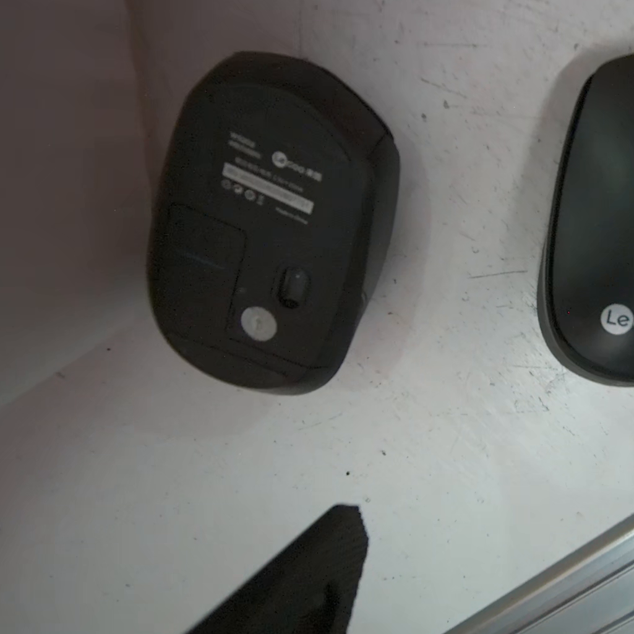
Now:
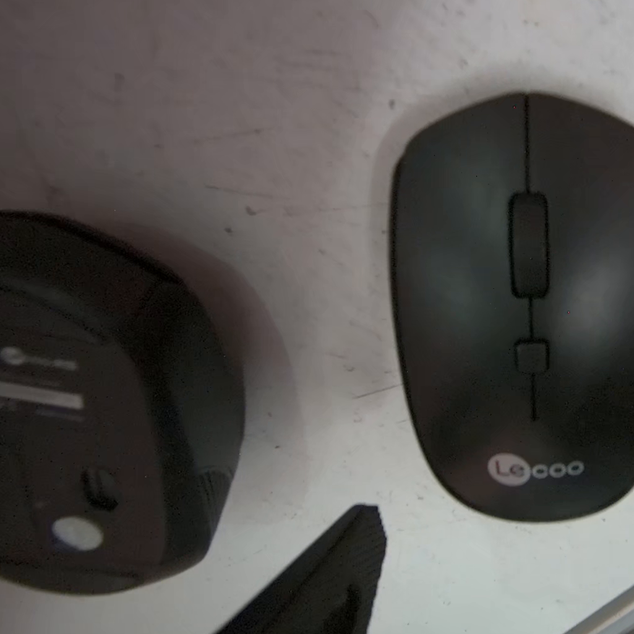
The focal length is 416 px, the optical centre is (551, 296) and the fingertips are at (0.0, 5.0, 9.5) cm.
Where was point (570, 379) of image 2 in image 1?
out of view
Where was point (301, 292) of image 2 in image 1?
[460, 177]
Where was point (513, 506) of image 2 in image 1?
[609, 356]
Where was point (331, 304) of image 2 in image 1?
[479, 191]
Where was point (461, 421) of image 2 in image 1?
[591, 274]
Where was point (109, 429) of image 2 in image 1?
[321, 235]
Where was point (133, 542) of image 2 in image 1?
[296, 342]
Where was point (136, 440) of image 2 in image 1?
[338, 249]
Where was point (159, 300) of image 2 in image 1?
[384, 147]
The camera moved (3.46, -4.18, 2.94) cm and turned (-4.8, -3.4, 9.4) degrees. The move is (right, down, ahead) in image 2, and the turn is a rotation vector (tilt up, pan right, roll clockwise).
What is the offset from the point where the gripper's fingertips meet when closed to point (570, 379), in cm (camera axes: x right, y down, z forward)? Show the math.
Same point in image 1: out of view, so can't triangulate
Estimated depth ≈ 8.1 cm
Right of the camera = (x - centre x) × depth / focal length = (570 - 551) × 8.1 / 416 = 0.4 cm
Down from the camera = (y - centre y) × depth / focal length = (379 - 296) × 8.1 / 416 = 1.6 cm
From the fingertips = (right, down, depth) - fingertips = (0.4, 1.6, 8.1) - (0.0, 5.0, 9.5) = (0.4, -3.4, -1.4) cm
Between the fingers? no
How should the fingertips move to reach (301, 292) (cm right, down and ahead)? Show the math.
Same point in image 1: (460, 177)
Lens distortion: small
Corrected for the turn = (460, 177) rotated by (4.8, 3.4, -9.4) degrees = (462, 155)
Parallax in x = 462 - 301 = 161 px
Pixels from centre = 462 - 551 = -89 px
Depth = (focal length × move right - pixels from centre × move ahead) / parallax = (416 × 3.46 - (-89) × 2.94) / 161 = (1439.36 - (-261.66)) / 161 = 1701.02 / 161 = 10.6 cm
Right of the camera = (x - centre x) × depth / focal length = (301 - 551) × 10.6 / 416 = -6.4 cm
Down from the camera = (y - centre y) × depth / focal length = (292 - 296) × 10.6 / 416 = -0.1 cm
From the fingertips = (right, down, depth) - fingertips = (-6.4, -0.1, 10.6) - (0.0, 5.0, 9.5) = (-6.4, -5.1, 1.1) cm
Between the fingers? no
